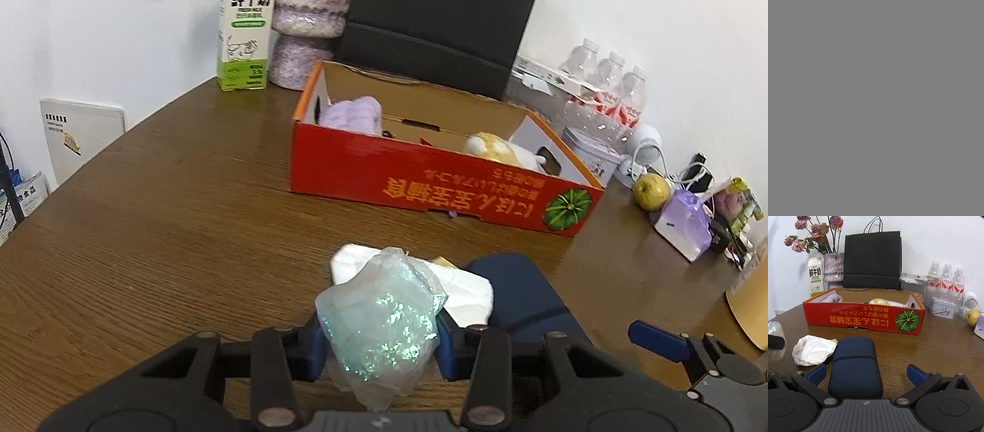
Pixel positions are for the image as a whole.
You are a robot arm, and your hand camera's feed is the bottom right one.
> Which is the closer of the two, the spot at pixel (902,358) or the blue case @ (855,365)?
blue case @ (855,365)
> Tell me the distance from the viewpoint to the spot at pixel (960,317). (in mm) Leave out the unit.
471
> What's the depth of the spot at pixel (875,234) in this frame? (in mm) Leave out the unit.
417
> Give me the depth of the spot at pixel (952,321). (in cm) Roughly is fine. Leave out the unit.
42
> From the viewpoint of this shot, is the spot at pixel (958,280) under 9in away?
no
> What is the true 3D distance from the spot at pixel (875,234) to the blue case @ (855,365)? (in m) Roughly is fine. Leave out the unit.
0.50
